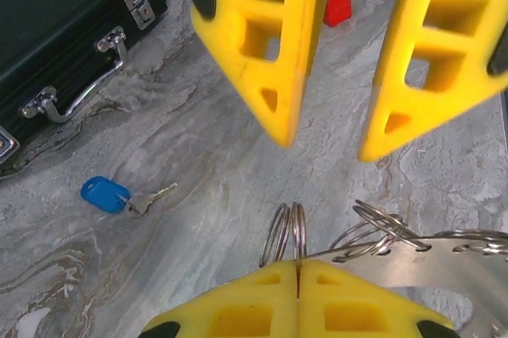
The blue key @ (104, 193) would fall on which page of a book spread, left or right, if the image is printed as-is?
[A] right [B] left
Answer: B
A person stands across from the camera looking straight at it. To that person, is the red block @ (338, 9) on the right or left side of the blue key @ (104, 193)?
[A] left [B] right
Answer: A
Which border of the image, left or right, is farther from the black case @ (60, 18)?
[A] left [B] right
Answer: B
